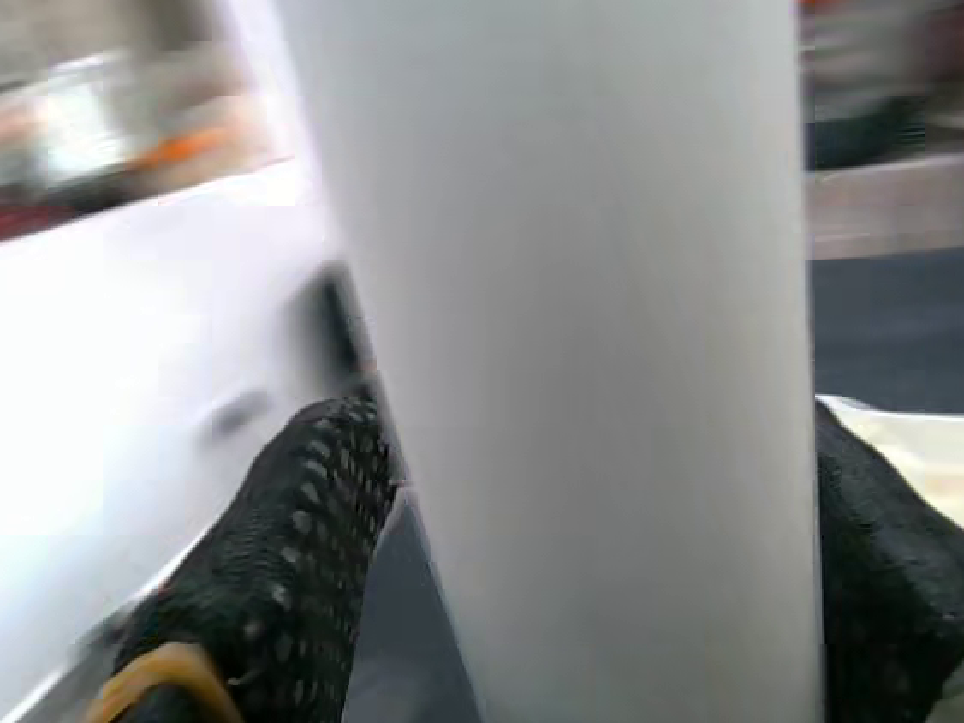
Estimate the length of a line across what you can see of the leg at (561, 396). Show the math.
True size ≈ 3.5 cm
Opposite edges: (388, 403), (813, 386)
Size in the image = √((813 - 388)² + (403 - 386)²) = 425 px
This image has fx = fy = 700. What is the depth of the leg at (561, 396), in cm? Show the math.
Depth = focal length × true size / size in the image = 700 × 3.5 / 425 = 5.8 cm
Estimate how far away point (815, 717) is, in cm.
6.5
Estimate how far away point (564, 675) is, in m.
0.061
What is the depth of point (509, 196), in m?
0.055
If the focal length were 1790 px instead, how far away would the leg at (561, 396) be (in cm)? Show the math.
Depth = focal length × true size / size in the image = 1790 × 3.5 / 425 = 14.7 cm
